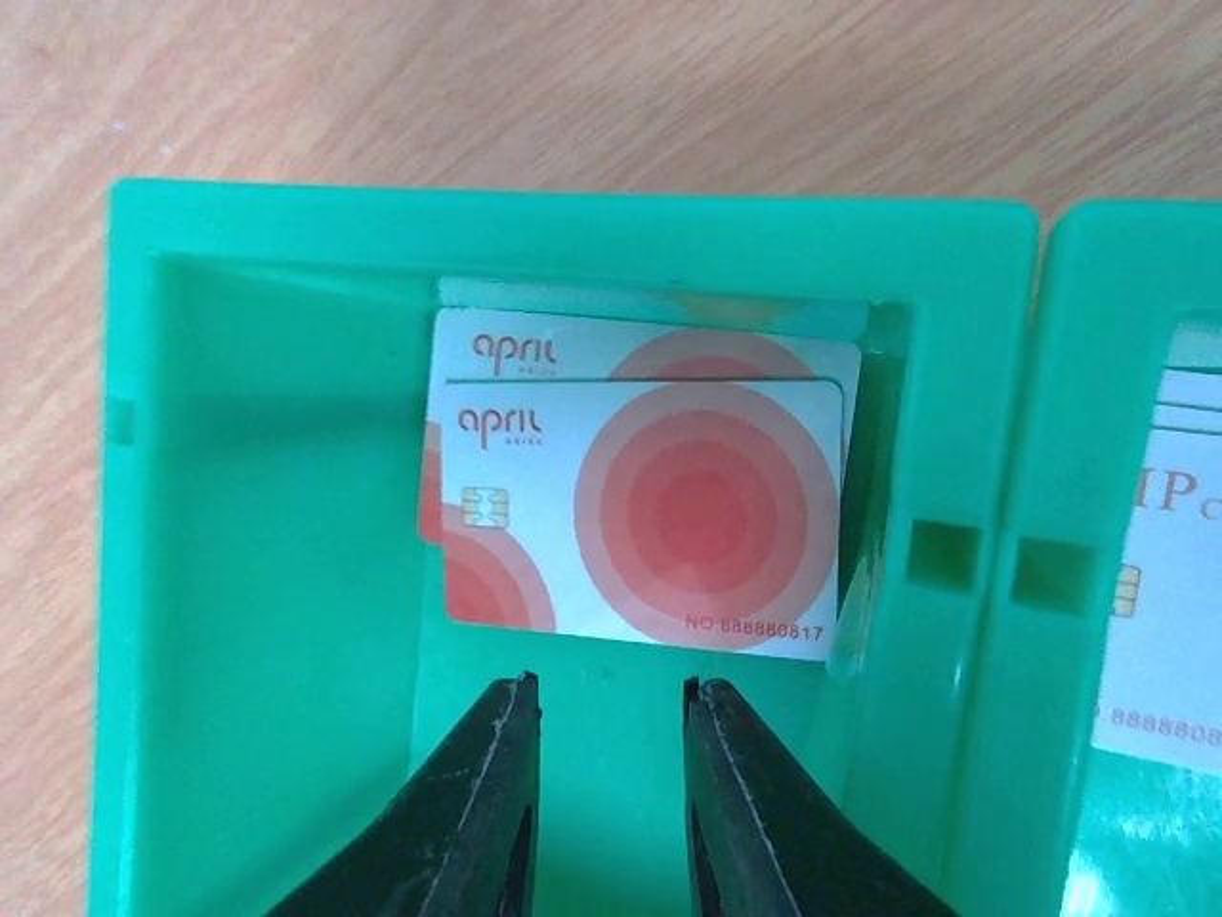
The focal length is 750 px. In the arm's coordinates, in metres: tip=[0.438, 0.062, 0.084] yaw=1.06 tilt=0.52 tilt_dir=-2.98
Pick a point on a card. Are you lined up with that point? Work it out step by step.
Card: pixel (617, 511)
Spot straight below the gripper: (711, 608)
Error right in the image ≈ -0.020 m
Error up in the image ≈ 0.019 m
Image right, in the arm's axes = (cos(yaw), sin(yaw)) = (cos(1.06), sin(1.06)) = (0.489, 0.872)
Image up, in the arm's axes = (-sin(yaw), cos(yaw)) = (-0.872, 0.489)
Move = error right × image right + error up × image up = -0.020 × (0.489, 0.872) + 0.019 × (-0.872, 0.489) = (-0.026, -0.008) m
Target = tip + move = (0.438, 0.062) + (-0.026, -0.008) = (0.412, 0.054) m
Distance to move = √((-0.026)² + (-0.008)²) = 0.027 m
Lined up (within 0.02 m)? 0.027 ≥ 0.02, so no
